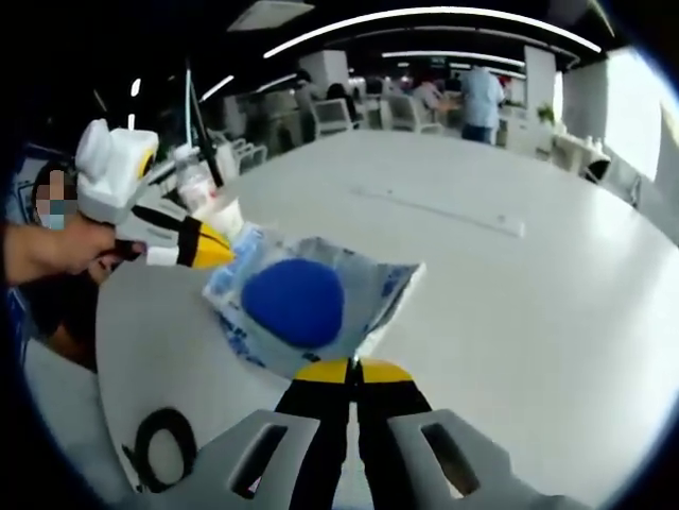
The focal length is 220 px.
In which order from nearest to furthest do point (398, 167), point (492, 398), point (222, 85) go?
point (492, 398), point (398, 167), point (222, 85)

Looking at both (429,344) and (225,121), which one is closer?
(429,344)

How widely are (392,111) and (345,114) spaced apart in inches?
20.91

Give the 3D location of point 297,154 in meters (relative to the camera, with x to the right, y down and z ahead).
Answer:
(-0.178, -0.354, 0.697)

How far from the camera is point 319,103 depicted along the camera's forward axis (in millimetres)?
2163

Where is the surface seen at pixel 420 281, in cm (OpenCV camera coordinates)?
(7.5, 2.4, 22.9)

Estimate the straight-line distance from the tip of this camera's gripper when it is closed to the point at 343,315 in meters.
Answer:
0.038

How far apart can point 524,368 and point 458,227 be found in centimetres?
20.7

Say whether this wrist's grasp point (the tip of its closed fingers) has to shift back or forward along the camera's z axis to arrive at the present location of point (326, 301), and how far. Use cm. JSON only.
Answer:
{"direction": "forward", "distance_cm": 4.2}

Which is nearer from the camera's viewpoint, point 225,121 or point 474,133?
point 474,133

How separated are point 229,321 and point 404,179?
1.298ft

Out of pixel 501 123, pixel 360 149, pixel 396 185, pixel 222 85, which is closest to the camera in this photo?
pixel 396 185

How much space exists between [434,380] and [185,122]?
29.07 inches

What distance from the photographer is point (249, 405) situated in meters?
0.146

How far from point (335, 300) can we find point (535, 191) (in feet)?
1.626

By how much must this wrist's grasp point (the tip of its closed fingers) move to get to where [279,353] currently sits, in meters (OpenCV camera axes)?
(-0.066, 0.018, 0.030)

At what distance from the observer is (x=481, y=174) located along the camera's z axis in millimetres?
425

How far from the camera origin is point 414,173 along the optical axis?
444mm

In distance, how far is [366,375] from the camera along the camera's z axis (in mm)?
88

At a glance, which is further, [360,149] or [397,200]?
[360,149]

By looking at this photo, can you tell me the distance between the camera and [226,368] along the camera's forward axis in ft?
0.566

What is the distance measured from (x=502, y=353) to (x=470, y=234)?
173 millimetres

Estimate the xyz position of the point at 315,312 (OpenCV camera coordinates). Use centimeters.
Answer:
(-2.6, 4.1, 16.5)

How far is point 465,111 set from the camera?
178.4 centimetres

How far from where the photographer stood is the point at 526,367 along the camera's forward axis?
0.134 m

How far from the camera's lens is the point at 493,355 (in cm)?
15.2

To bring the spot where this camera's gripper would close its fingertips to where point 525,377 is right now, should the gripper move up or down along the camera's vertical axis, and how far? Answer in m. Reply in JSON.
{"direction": "down", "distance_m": 0.047}
